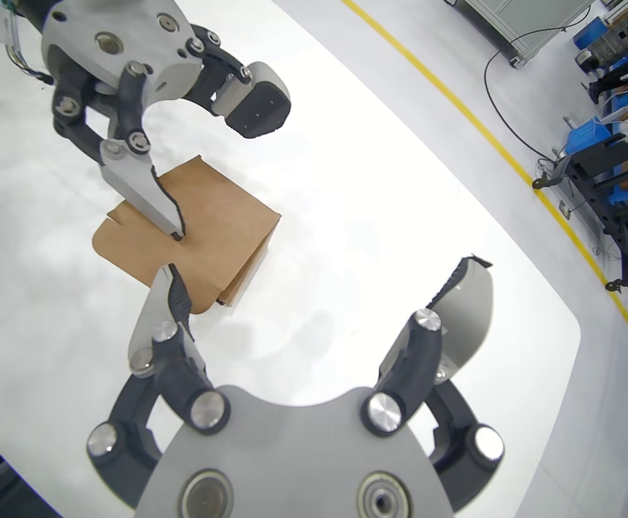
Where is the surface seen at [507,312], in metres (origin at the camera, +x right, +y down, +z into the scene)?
(0.305, 0.090, 0.333)

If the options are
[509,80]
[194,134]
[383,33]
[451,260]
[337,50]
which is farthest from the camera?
[509,80]

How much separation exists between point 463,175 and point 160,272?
1676 millimetres

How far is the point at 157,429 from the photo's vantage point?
202 millimetres

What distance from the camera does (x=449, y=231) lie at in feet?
1.102

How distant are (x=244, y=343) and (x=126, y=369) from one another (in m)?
0.103

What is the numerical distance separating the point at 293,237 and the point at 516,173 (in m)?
2.002

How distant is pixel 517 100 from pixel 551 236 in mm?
1246

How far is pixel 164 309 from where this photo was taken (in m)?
0.089

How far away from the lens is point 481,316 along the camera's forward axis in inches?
3.01

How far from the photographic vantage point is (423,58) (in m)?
1.582

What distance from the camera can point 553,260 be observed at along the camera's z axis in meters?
1.391

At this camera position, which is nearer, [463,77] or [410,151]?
[410,151]

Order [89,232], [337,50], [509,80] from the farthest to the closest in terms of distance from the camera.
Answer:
[509,80] → [337,50] → [89,232]

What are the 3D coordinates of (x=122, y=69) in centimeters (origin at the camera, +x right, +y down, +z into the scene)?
(-8.5, -8.7, 10.6)

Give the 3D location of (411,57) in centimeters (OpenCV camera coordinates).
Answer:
(76.4, -135.0, 154.4)

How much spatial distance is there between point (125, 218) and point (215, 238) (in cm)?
5.1

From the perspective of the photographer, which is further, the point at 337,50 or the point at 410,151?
the point at 337,50

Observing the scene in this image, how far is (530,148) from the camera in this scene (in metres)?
1.662

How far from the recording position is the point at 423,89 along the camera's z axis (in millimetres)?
1474

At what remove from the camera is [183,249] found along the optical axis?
14.2cm

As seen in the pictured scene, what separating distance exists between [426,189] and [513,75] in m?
2.822

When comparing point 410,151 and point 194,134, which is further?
point 410,151
